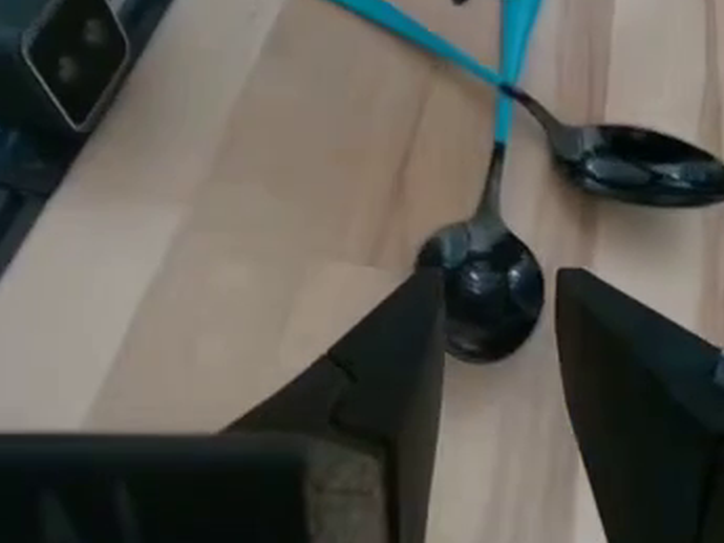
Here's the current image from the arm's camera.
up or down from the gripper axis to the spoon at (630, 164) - down
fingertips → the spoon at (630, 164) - 14.0 centimetres
